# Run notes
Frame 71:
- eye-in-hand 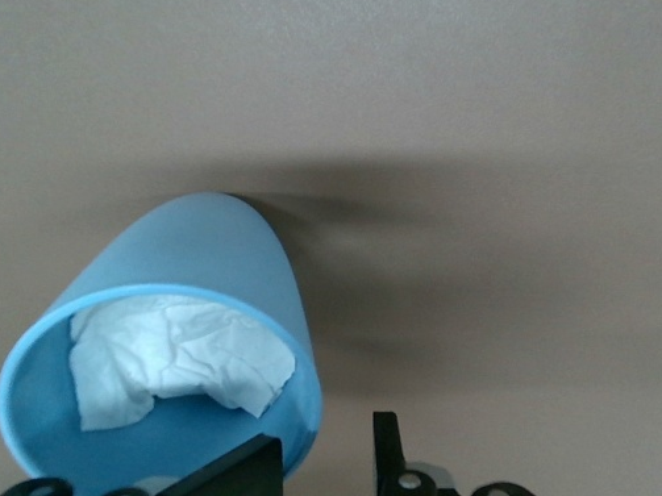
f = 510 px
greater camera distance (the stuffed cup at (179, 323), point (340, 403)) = point (340, 403)
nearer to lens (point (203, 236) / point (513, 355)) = point (203, 236)
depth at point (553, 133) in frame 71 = 20.7 cm
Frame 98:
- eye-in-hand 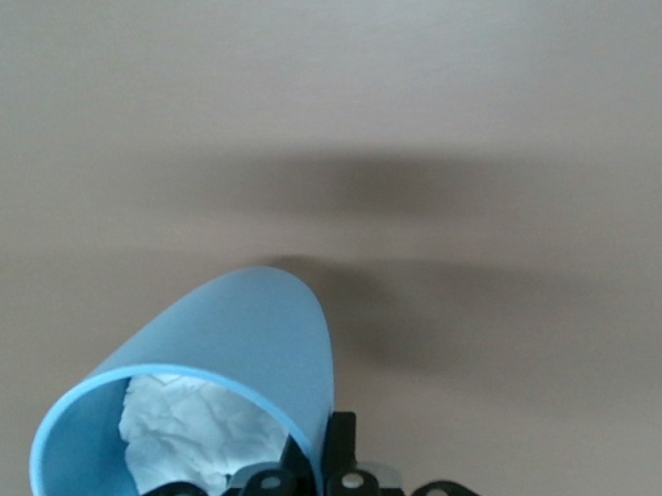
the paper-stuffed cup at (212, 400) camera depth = 17.1 cm
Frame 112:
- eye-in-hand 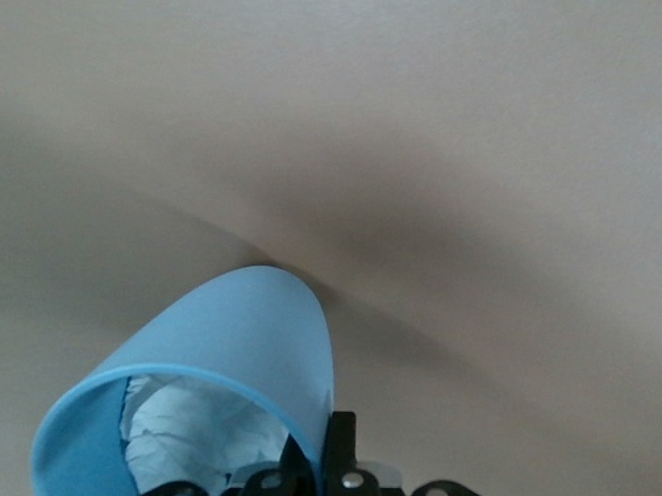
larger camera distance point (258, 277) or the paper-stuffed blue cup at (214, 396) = point (258, 277)
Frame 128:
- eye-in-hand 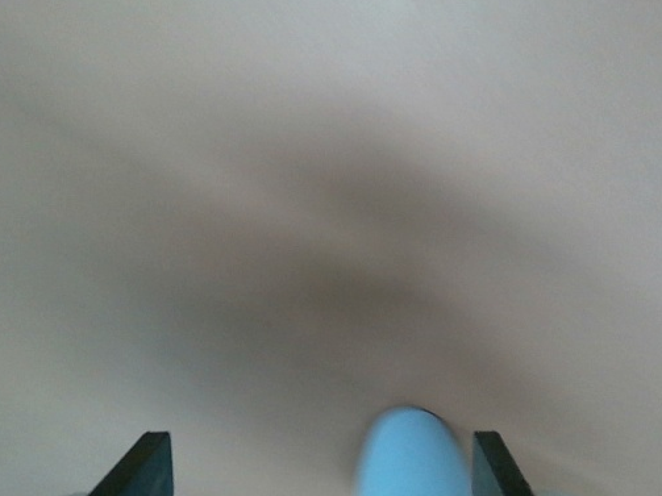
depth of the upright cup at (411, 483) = 26.8 cm
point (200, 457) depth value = 38.7 cm
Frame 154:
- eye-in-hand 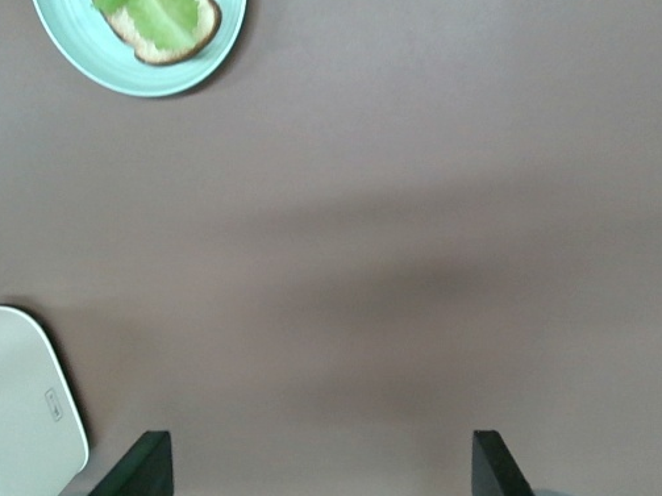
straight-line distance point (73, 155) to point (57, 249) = 10.9 cm
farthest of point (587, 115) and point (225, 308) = point (225, 308)
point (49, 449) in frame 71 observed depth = 14.1 cm
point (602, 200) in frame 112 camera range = 22.5 cm
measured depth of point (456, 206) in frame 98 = 24.4 cm
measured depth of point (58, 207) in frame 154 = 55.8 cm
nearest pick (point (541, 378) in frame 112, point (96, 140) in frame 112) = point (96, 140) in frame 112
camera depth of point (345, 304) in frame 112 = 24.8 cm
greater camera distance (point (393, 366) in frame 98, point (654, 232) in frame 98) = point (393, 366) in frame 98
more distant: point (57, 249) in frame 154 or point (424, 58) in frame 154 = point (57, 249) in frame 154
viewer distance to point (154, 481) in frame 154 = 14.0 cm
